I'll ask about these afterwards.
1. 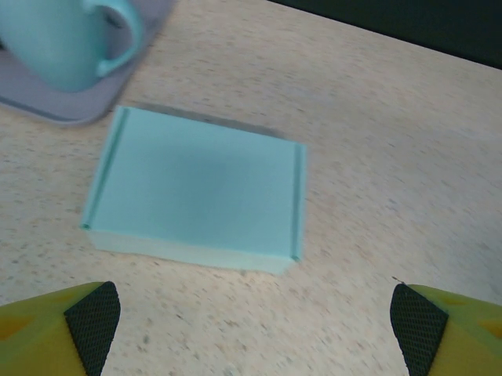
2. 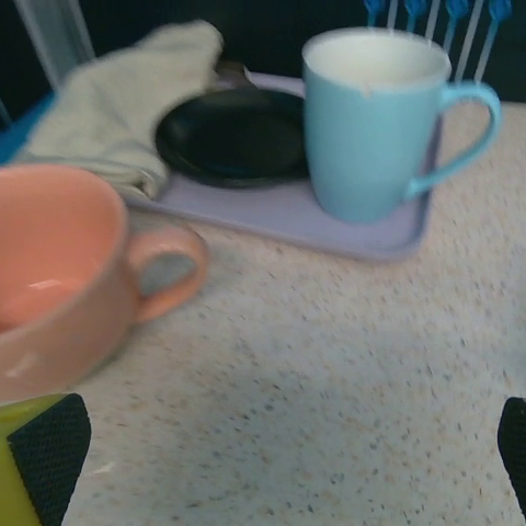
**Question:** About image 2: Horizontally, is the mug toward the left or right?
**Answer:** right

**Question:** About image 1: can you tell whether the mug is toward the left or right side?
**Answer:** left

